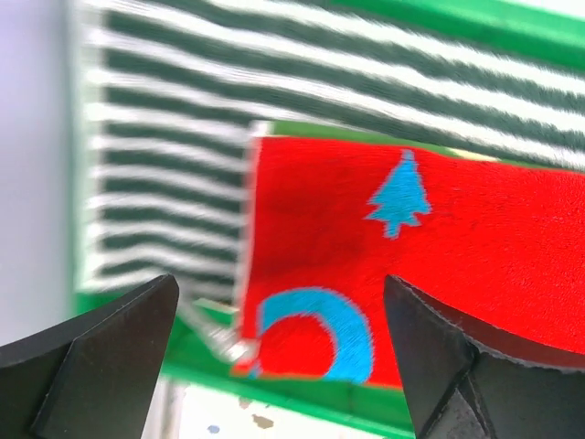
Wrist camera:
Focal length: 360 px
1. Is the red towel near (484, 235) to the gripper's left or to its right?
right
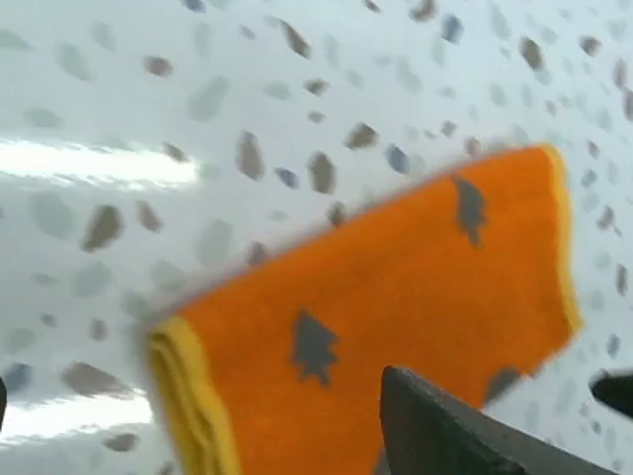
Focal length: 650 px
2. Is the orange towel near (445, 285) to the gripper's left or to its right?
right
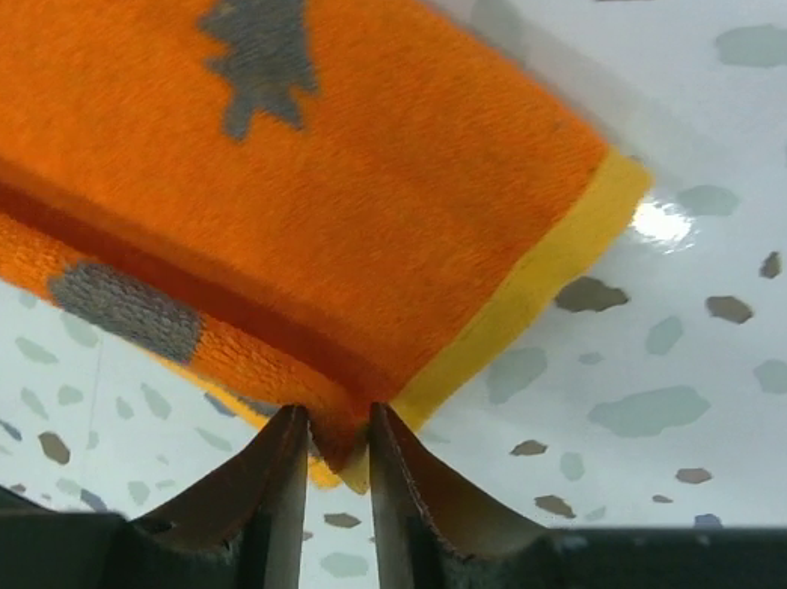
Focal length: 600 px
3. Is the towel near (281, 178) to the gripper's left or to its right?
left
